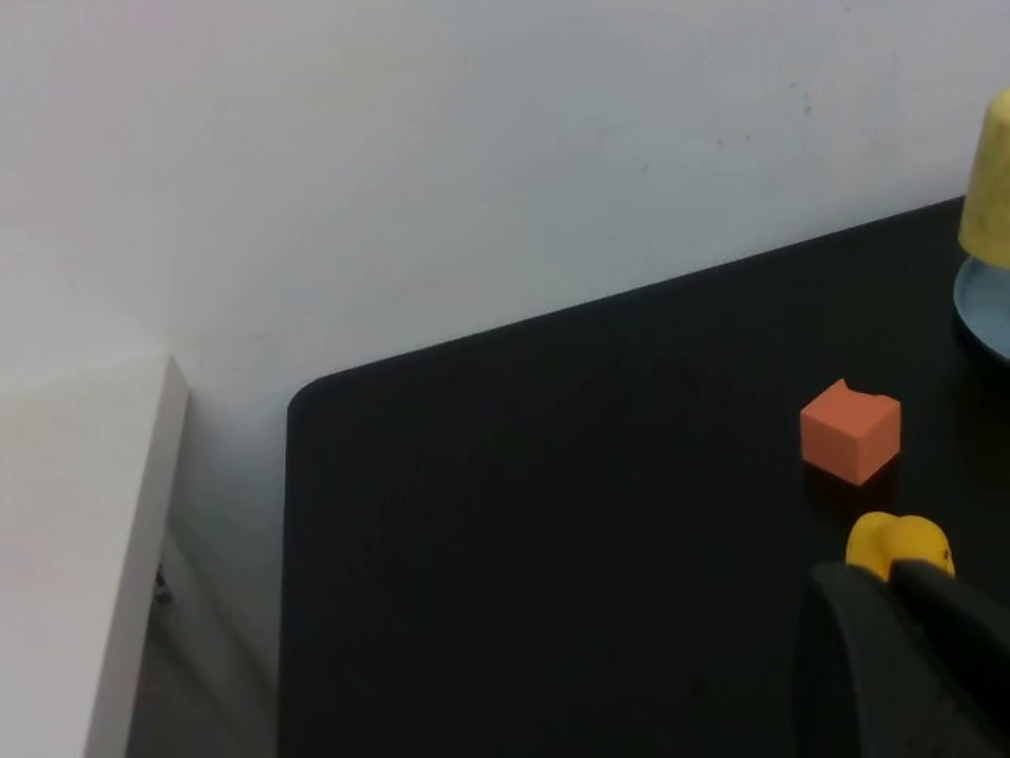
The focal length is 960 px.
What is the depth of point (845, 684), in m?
0.091
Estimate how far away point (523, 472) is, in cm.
61.1
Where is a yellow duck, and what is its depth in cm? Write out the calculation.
Position in the image: (898, 545)
Endpoints: (846, 547), (949, 547)
Size in pixels = 949 − 846 = 103 px
Real size ≈ 4.8 cm
Depth = focal length × real size / size in pixels = 960 × 4.8 / 103 = 44.7 cm
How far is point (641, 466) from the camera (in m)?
0.592
